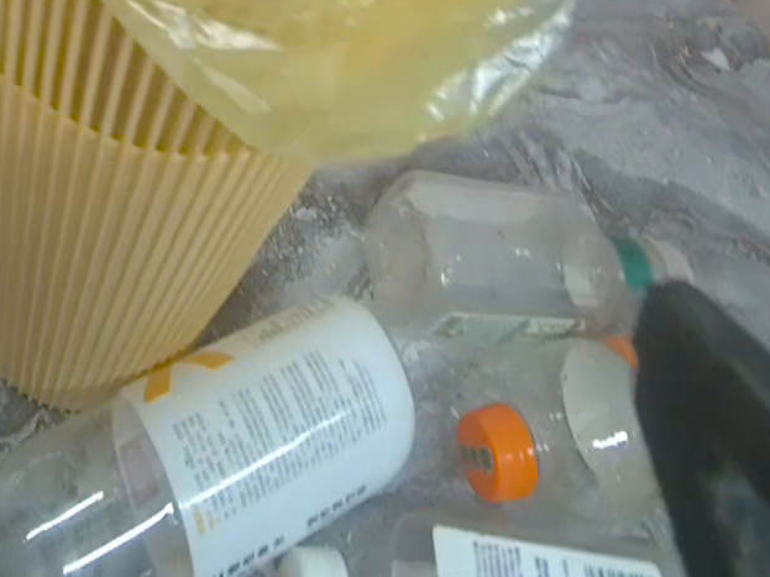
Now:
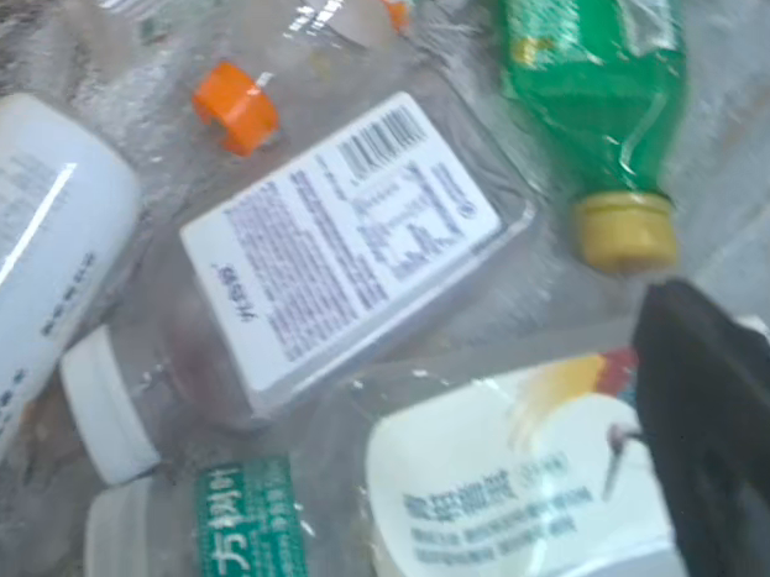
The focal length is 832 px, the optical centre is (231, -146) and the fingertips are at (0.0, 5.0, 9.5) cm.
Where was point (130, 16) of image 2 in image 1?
[449, 304]
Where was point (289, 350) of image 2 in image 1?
out of view
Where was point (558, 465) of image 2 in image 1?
out of view
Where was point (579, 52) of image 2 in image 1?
out of view
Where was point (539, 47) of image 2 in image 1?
out of view
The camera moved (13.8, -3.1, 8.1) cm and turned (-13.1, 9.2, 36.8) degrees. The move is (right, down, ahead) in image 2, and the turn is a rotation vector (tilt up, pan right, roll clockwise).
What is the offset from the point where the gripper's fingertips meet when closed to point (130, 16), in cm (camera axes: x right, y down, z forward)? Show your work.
Match in image 1: (449, 304)
Lens distortion: small
With the camera's turn undone = (449, 304) rotated by (13.1, -9.2, -36.8) degrees = (452, -72)
Disparity in x = 452 - 130 = 322 px
Pixels from centre = 452 - 231 = 221 px
Depth = (focal length * move right - pixels from centre * move ahead) / disparity = (832 * 13.8 - 221 * 8.1) / 322 = (11481.6 - 1790.1) / 322 = 9691.5 / 322 = 30.1 cm
Right of the camera ≈ -3.7 cm
Down from the camera ≈ 5.5 cm
From the fingertips = (right, down, depth) - fingertips = (-3.7, 5.5, 30.1) - (0.0, 5.0, 9.5) = (-3.7, 0.5, 20.6) cm
Is that point where the fingertips would close? no
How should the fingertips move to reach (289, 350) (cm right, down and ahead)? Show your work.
Match in image 1: out of view, so can't triangulate
Depth ≈ 24.8 cm
Right of the camera ≈ 1.8 cm
Down from the camera ≈ 13.8 cm
From the fingertips = (right, down, depth) - fingertips = (1.8, 13.8, 24.8) - (0.0, 5.0, 9.5) = (1.8, 8.8, 15.3) cm
Is that point where the fingertips would close? no
